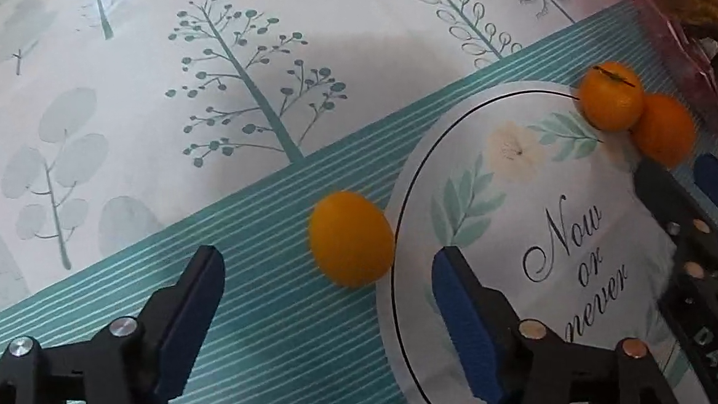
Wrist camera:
Measured against the yellow fruit at pixel (351, 238), the smaller orange at pixel (610, 90) falls to the right in the image.
In this shot, the vertical image direction of the smaller orange at pixel (610, 90) with respect to the yellow fruit at pixel (351, 238) is up.
